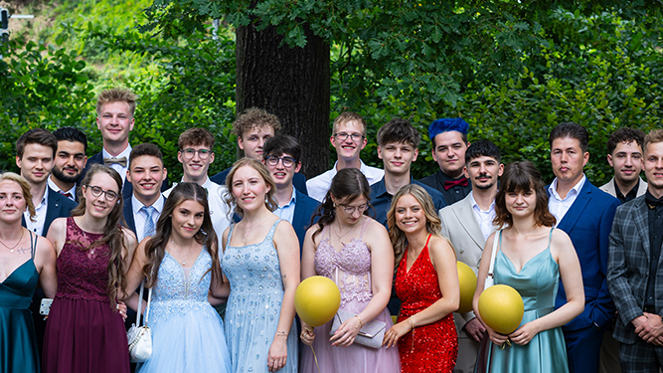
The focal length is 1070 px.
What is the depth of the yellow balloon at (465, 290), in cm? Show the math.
Edges: (463, 262), (464, 313)
True size ≈ 30.0 cm
Size in the image = √((464 − 463)² + (313 − 262)²) = 51 px
Distance from the camera = focal length × true size / size in the image = 1070 × 30.0 / 51 = 629.4 cm
